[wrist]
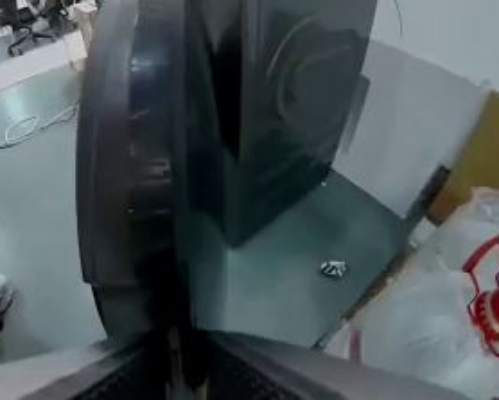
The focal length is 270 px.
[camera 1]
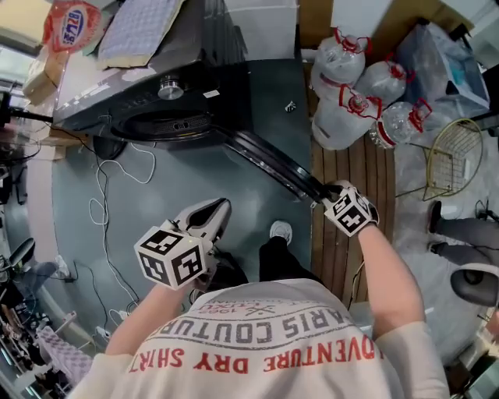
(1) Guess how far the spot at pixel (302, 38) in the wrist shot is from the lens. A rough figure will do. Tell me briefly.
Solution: I'd say 439 mm.
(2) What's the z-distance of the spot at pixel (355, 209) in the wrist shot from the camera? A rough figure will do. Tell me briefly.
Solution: Approximately 920 mm.
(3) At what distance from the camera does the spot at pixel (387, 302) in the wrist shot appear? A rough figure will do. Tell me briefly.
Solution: Depth: 460 mm.
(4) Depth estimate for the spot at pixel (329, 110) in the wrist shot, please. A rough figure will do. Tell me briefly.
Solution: Maybe 683 mm.
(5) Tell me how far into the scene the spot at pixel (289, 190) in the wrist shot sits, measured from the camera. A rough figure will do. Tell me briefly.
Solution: Somewhere near 800 mm.
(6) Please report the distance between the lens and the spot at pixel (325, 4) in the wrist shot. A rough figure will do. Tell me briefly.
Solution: 429 mm from the camera.
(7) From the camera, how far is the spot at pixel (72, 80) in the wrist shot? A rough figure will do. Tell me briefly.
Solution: 1532 mm or so.
